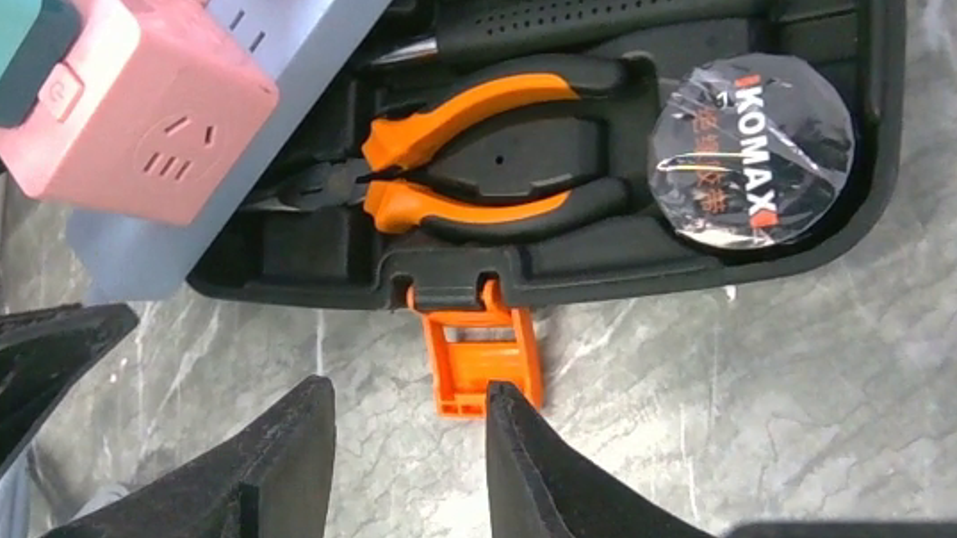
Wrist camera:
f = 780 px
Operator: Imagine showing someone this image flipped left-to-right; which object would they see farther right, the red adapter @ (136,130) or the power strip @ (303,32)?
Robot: the red adapter
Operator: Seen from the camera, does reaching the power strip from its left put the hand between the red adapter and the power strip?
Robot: yes
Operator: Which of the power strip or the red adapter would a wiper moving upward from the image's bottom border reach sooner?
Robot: the red adapter
